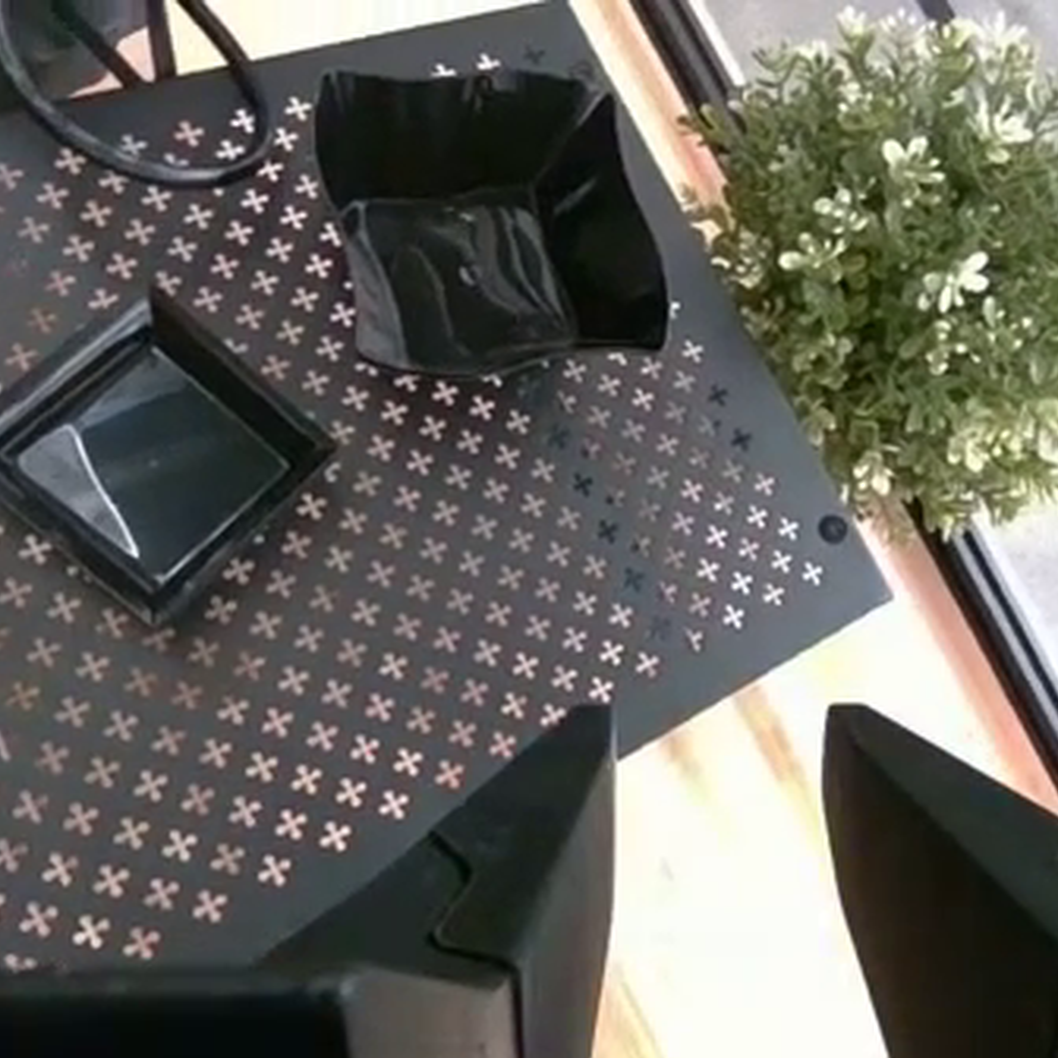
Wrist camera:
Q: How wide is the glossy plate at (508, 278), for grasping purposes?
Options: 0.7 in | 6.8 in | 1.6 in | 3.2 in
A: 3.2 in
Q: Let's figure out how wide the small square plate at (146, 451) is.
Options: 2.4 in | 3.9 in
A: 2.4 in
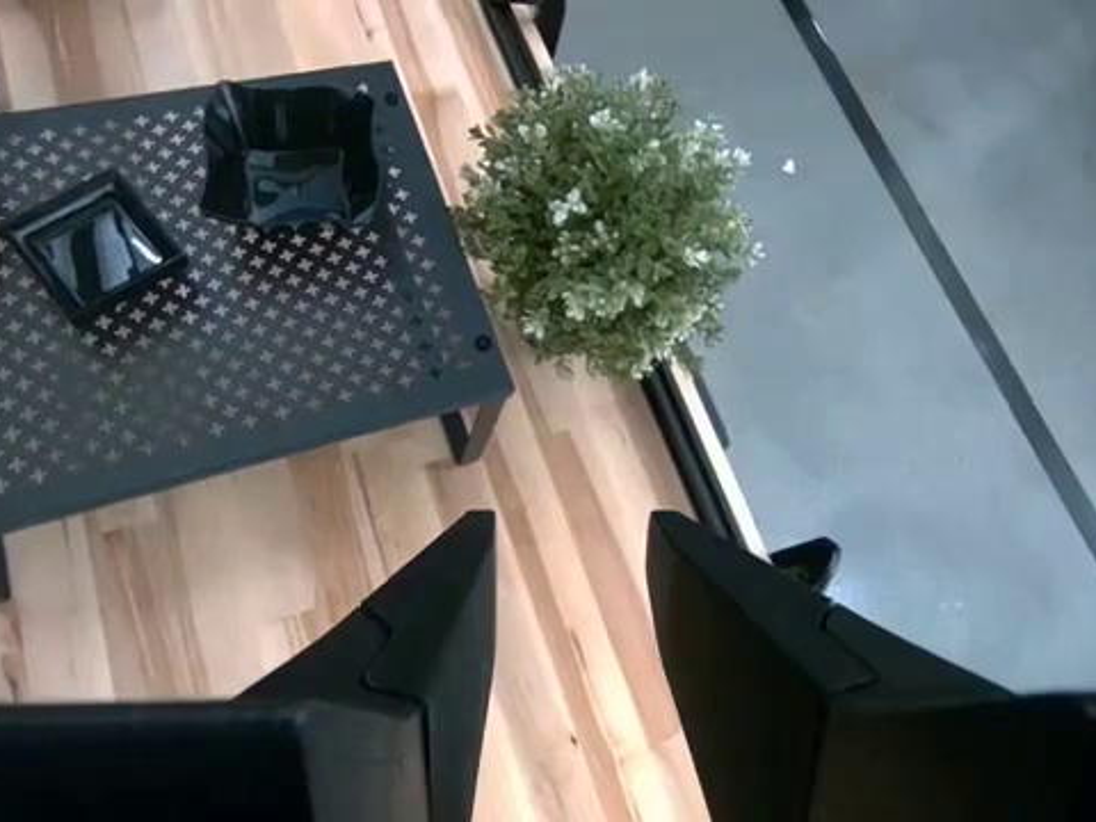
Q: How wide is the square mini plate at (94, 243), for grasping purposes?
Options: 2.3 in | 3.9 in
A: 2.3 in
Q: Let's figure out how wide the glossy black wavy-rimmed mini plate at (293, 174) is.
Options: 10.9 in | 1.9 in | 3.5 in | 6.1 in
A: 3.5 in
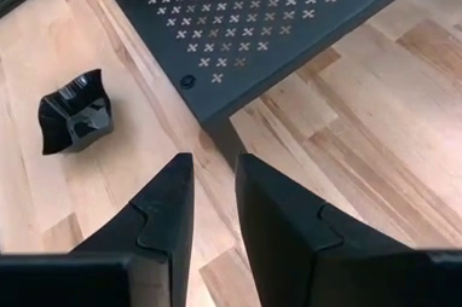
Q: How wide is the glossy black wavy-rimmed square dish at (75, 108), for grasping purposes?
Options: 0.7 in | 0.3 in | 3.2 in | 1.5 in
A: 3.2 in
